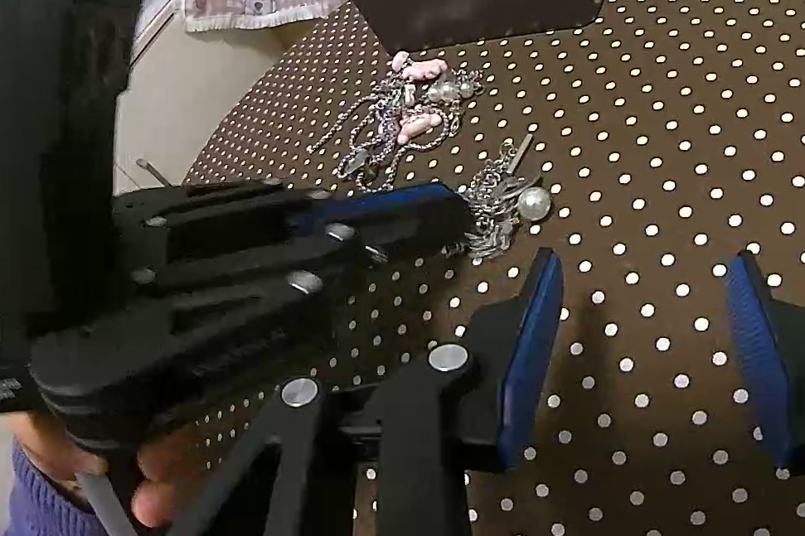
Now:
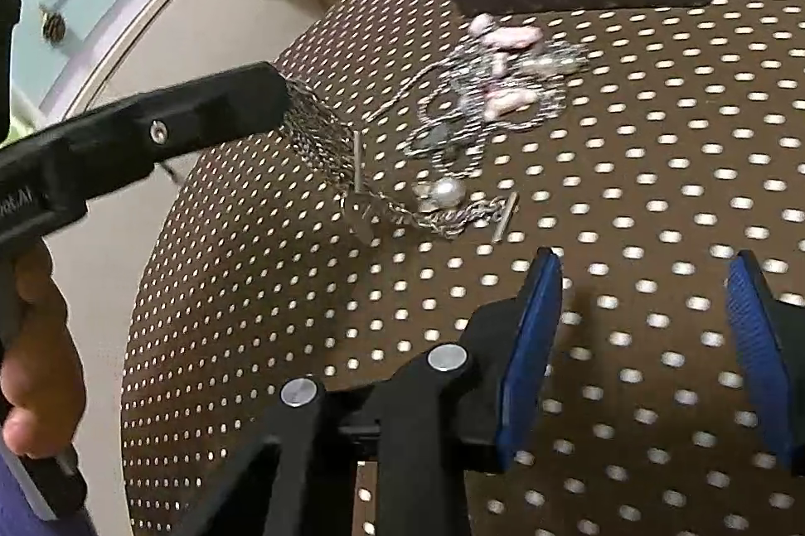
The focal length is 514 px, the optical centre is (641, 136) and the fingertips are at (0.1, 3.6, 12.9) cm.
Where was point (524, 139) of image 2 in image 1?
[428, 157]
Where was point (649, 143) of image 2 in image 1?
[531, 152]
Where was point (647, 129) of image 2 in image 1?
[528, 139]
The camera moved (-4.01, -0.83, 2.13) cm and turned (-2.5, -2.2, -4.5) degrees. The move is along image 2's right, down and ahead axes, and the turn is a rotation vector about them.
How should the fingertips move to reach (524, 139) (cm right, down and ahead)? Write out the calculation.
Match in image 1: (428, 157)
Lens distortion: too large to triangulate
Estimated depth ≈ 19.3 cm
Right of the camera = (x − centre x) × depth ÷ focal length = (524 − 641) × 19.3 ÷ 514 = -4.4 cm
Down from the camera = (y − centre y) × depth ÷ focal length = (139 − 136) × 19.3 ÷ 514 = 0.1 cm
From the fingertips = (right, down, depth) − fingertips = (-4.4, 0.1, 19.3) − (0.1, 3.6, 12.9) = (-4.5, -3.5, 6.4) cm
Between the fingers? no
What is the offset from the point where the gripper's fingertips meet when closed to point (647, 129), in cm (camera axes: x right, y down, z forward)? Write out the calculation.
Match in image 1: (528, 139)
Lens distortion: small
Without the rotation = (528, 139) rotated by (2.5, 2.2, 4.5) degrees = (549, 109)
Parallax in x = 549 − 647 = -98 px
Pixels from centre = 549 − 641 = -92 px
Depth = (focal length × move right − pixels from centre × move ahead) ÷ parallax = (514 × (-4.01) − (-92) × 2.13) ÷ (-98) = (-2061.14 − (-195.96)) ÷ (-98) = -1865.18 ÷ (-98) = 19.0 cm
Right of the camera = (x − centre x) × depth ÷ focal length = (647 − 641) × 19.0 ÷ 514 = 0.2 cm
Down from the camera = (y − centre y) × depth ÷ focal length = (129 − 136) × 19.0 ÷ 514 = -0.3 cm
From the fingertips = (right, down, depth) − fingertips = (0.2, -0.3, 19.0) − (0.1, 3.6, 12.9) = (0.1, -3.9, 6.1) cm
Between the fingers? no
